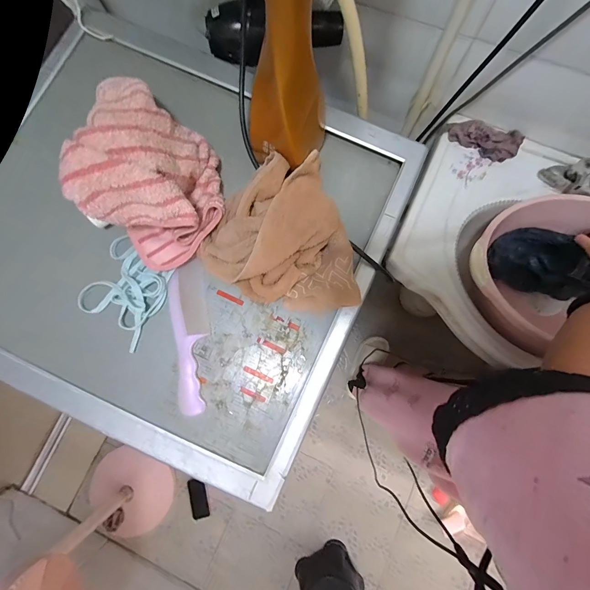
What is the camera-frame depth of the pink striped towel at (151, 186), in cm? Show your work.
Edges: (86, 118), (217, 225)
Physical span across the view ≈ 20.9 cm
Span in the image = sqrt((217 - 86)^2 + (225 - 118)^2) = 169 px
Focal length ≈ 300 px
Depth = focal length * physical span / span in the image = 300 * 20.9 / 169 = 37.1 cm
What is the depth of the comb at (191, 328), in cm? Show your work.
Edges: (188, 262), (196, 416)
Physical span across the view ≈ 20.6 cm
Span in the image = sqrt((196 - 188)^2 + (416 - 262)^2) = 154 px
Depth = focal length * physical span / span in the image = 300 * 20.6 / 154 = 40.1 cm
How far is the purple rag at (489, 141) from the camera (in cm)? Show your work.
Edges: (445, 130), (519, 149)
Physical span across the view ≈ 15.1 cm
Span in the image = sqrt((519 - 445)^2 + (149 - 130)^2) = 76 px
Depth = focal length * physical span / span in the image = 300 * 15.1 / 76 = 59.6 cm
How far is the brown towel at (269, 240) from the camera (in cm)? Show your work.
Edges: (196, 254), (353, 253)
Physical span across the view ≈ 20.7 cm
Span in the image = sqrt((353 - 196)^2 + (254 - 253)^2) = 157 px
Depth = focal length * physical span / span in the image = 300 * 20.7 / 157 = 39.6 cm
